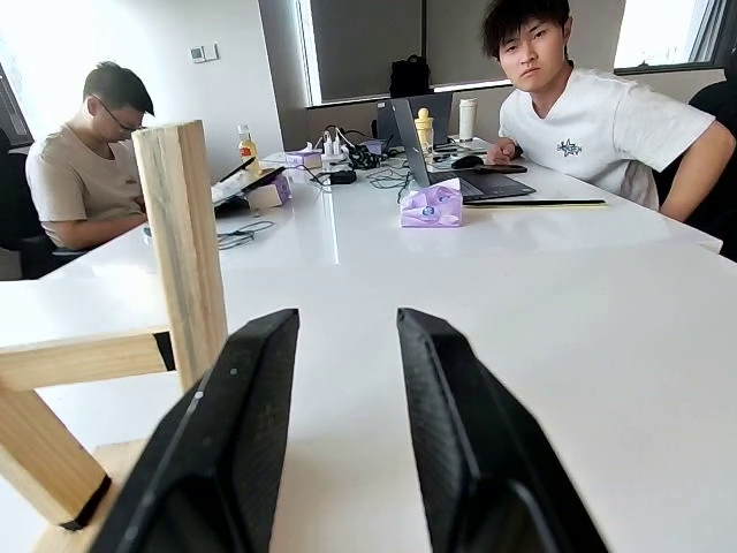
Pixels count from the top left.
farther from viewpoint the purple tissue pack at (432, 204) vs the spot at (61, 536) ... purple tissue pack at (432, 204)
